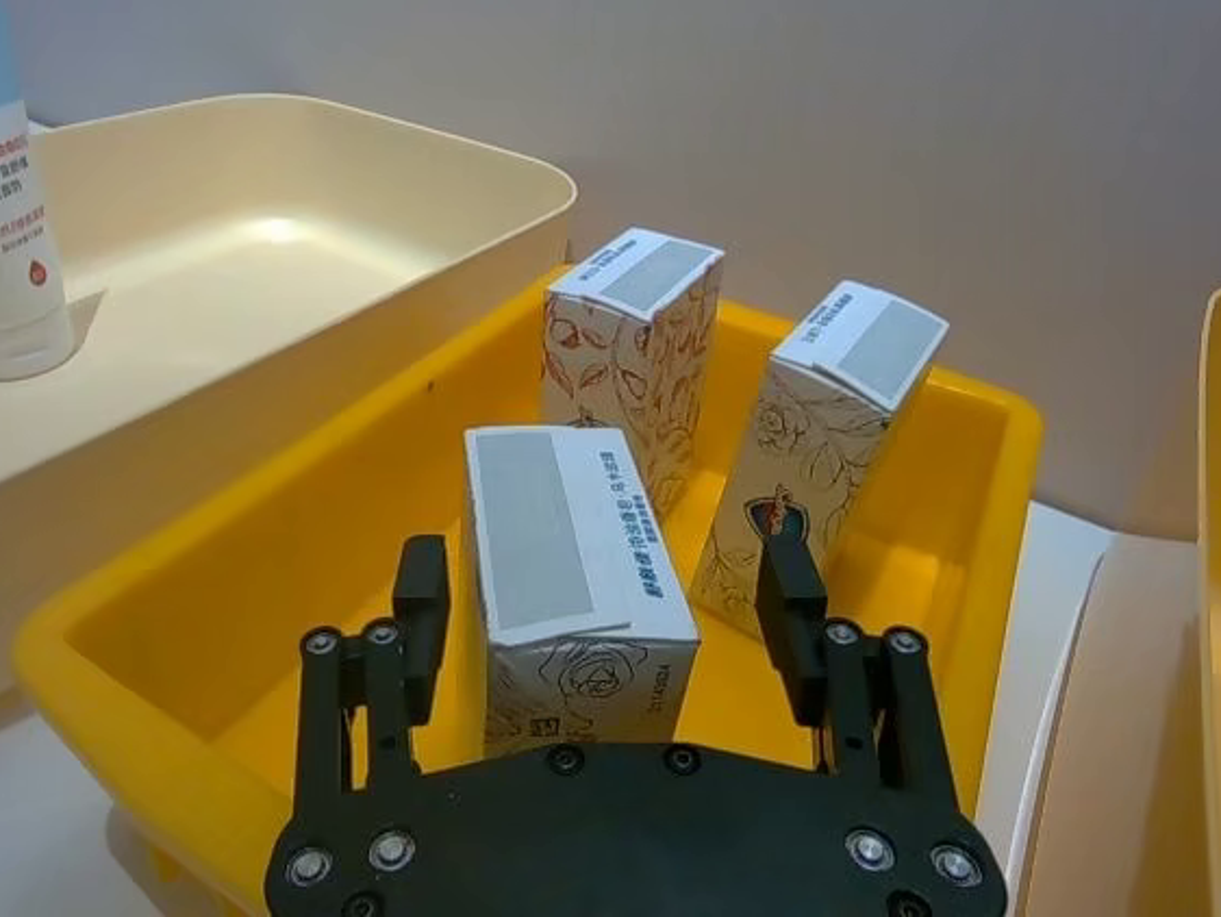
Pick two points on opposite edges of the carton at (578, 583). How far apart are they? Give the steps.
True size ≈ 3.5 cm
Opposite edges: (479, 594), (674, 573)
Size in pixels = sqrt((674 - 479)^2 + (594 - 573)^2) = 196 px
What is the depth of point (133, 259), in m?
0.464
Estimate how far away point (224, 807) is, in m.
0.144
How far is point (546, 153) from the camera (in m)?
0.424
